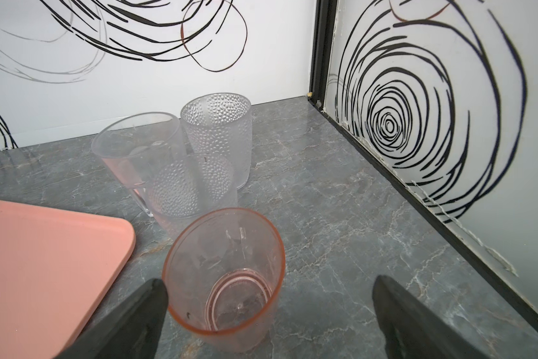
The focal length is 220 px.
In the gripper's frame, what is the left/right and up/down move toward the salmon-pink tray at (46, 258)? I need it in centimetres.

22.5 cm to the left, 9.4 cm down

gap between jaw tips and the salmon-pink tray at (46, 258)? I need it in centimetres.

roughly 26.3 cm

